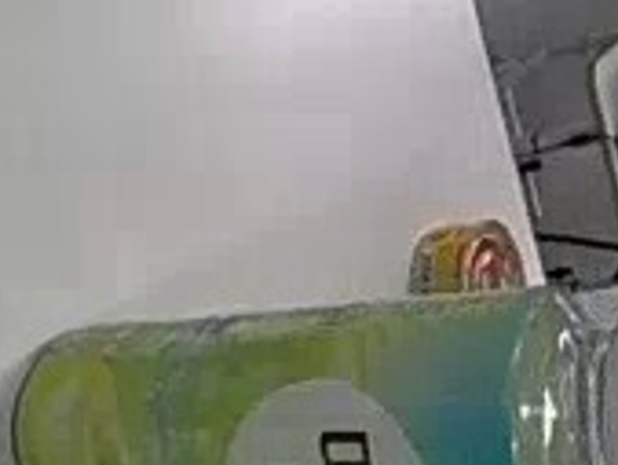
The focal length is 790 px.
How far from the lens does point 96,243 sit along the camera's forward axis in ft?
0.838

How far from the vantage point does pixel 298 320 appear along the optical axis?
18.8 centimetres

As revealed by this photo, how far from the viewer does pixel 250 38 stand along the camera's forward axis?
0.322 meters

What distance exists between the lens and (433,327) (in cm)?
16.0

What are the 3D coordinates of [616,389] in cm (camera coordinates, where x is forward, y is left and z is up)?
(13.9, -5.7, -2.9)

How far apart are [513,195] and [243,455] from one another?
37.0cm

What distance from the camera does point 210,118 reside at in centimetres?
29.9

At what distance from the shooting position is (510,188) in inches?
19.90

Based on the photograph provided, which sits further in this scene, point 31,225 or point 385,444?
point 31,225

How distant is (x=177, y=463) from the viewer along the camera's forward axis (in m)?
0.189

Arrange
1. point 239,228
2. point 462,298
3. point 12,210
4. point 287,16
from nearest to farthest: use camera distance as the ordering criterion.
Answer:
point 462,298
point 12,210
point 239,228
point 287,16

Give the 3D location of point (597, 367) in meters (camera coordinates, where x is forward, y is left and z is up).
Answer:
(0.146, -0.056, -0.026)

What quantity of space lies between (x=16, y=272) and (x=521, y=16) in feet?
9.386

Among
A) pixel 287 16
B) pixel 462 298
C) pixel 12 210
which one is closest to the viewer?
pixel 462 298

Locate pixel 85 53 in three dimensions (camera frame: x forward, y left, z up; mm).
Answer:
(261, 65, 54)

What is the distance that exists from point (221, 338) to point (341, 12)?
222 mm

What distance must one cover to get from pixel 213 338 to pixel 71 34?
0.114 meters

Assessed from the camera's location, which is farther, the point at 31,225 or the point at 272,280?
the point at 272,280

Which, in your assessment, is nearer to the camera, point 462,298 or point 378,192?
point 462,298

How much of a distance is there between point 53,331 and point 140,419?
2.24 inches

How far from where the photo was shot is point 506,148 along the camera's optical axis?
508 mm

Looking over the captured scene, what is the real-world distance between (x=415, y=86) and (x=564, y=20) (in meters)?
3.109

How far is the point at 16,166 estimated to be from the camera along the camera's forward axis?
239 millimetres
